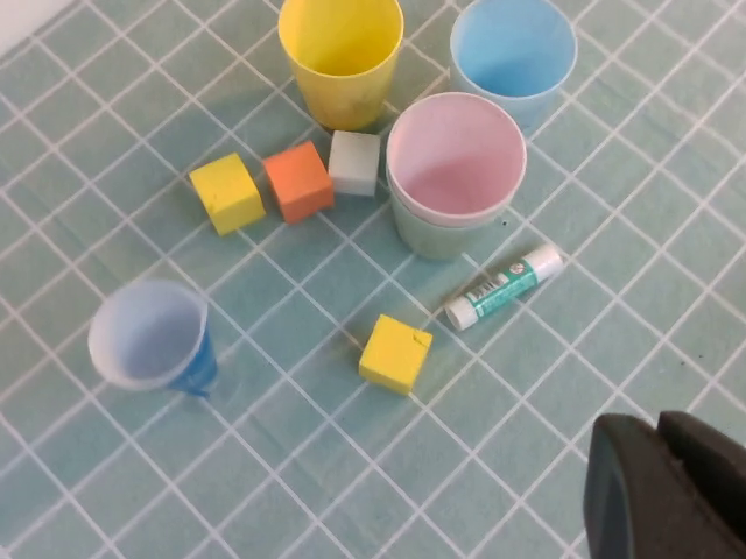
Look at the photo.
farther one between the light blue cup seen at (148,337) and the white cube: The white cube
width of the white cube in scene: 32 millimetres
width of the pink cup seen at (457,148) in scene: 77 millimetres
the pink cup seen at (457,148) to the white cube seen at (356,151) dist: 74 millimetres
